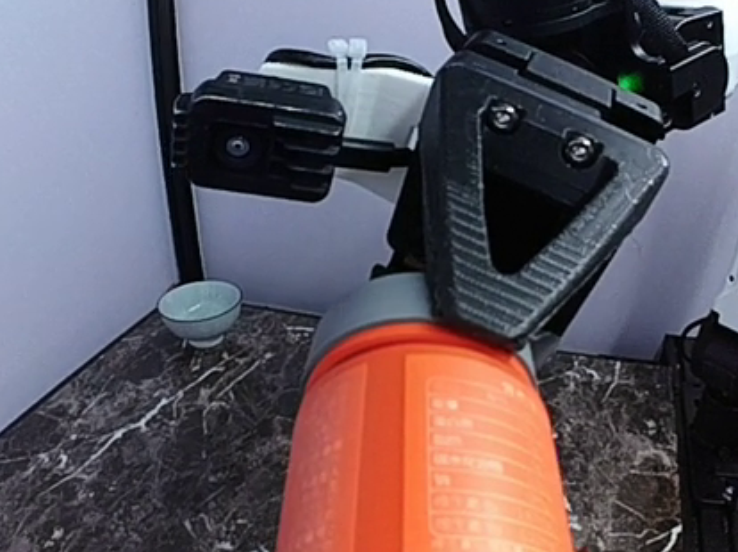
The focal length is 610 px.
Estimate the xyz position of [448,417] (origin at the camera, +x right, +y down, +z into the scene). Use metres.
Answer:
(0.013, 0.023, 0.096)

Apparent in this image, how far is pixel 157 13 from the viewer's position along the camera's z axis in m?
0.80

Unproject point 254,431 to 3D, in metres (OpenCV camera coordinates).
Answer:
(-0.121, 0.162, 0.620)

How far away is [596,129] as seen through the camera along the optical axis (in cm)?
14.3

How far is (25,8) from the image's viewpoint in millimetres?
597

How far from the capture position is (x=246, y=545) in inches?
18.92

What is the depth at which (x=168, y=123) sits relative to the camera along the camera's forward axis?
0.86 m

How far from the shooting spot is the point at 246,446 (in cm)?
60.0

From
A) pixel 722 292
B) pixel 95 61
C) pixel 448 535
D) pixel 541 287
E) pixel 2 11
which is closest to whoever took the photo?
pixel 448 535

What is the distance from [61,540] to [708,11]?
626mm

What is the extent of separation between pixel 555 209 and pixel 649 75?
12.9 cm

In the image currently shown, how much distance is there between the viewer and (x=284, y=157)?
0.19 metres

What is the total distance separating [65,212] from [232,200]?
267 mm

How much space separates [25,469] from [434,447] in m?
0.62

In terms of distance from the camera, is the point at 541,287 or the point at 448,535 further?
the point at 541,287

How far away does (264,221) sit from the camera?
0.90 m

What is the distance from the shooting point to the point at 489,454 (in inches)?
3.60

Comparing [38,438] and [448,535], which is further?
[38,438]

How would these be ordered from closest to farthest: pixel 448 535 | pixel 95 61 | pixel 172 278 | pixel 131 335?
pixel 448 535 → pixel 95 61 → pixel 131 335 → pixel 172 278

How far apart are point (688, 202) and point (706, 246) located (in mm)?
65

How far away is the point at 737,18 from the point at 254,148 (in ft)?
0.90

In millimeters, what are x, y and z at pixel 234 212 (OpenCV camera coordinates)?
(-206, -96, 918)

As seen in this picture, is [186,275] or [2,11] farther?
[186,275]
